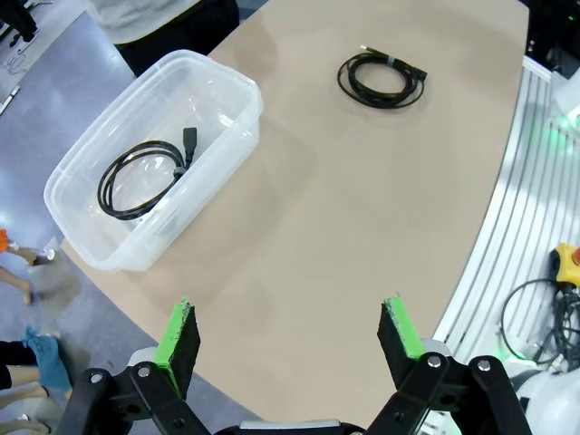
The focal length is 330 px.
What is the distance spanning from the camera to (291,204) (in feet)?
1.591

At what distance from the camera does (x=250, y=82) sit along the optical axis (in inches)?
16.52

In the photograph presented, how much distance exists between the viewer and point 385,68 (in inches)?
22.04

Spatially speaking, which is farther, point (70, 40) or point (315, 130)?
point (70, 40)

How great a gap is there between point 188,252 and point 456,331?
0.496m

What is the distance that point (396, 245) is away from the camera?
0.453 m

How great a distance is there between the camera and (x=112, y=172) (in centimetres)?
49.4

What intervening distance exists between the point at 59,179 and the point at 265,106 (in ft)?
1.204

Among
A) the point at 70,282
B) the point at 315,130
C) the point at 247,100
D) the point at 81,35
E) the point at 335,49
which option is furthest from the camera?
the point at 81,35

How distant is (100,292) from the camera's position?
139.8 centimetres

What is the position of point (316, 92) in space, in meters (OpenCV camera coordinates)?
(0.049, -0.231, 0.550)

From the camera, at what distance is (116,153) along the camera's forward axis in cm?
49.5

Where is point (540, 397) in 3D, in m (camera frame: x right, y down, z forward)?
(0.343, 0.237, 0.305)

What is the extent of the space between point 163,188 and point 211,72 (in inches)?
7.88

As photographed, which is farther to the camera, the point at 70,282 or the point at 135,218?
the point at 70,282

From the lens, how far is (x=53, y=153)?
5.620ft

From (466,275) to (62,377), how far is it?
5.614 feet

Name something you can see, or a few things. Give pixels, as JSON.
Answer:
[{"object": "clear tub", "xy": [209, 194]}]
